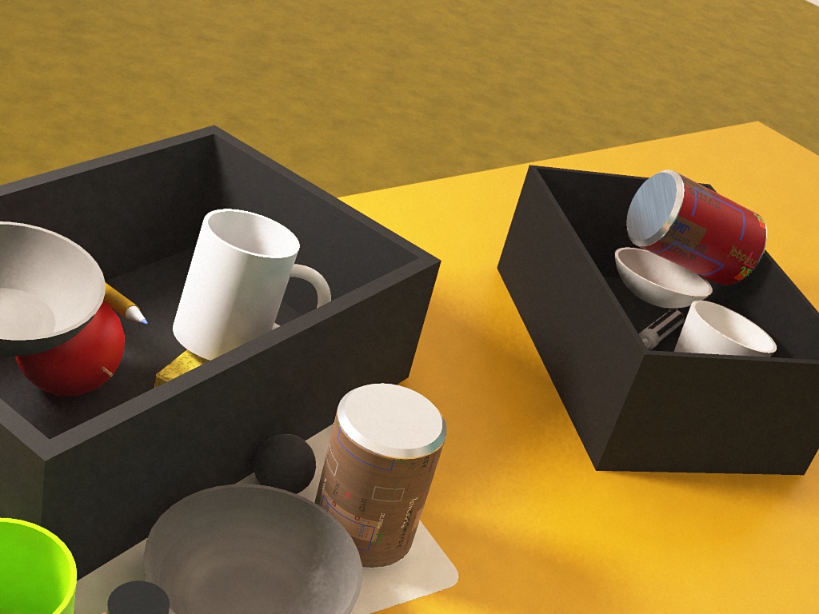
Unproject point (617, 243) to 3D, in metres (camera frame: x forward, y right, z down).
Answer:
(1.167, 0.214, -0.066)

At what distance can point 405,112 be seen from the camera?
305.1 cm

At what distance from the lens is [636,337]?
87.5 centimetres

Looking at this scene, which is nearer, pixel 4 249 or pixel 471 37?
pixel 4 249

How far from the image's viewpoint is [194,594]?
0.721 metres

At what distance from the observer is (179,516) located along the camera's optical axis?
2.412 feet

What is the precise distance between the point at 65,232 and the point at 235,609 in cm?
35.9

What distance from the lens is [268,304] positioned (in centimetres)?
83.4

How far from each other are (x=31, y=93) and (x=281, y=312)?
189.4 centimetres

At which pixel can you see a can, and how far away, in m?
(381,468), 0.723 m

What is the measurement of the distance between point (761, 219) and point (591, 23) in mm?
3189

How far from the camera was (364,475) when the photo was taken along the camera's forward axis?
729mm

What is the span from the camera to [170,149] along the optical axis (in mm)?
964

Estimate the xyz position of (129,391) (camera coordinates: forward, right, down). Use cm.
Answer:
(87.0, -21.5, 6.5)

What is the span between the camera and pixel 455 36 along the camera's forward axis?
11.931 ft

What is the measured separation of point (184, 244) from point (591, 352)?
38.5 cm

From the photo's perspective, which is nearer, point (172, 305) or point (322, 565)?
point (322, 565)

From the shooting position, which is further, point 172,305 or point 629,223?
point 629,223

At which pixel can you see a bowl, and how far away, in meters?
[661, 277], 1.074 meters
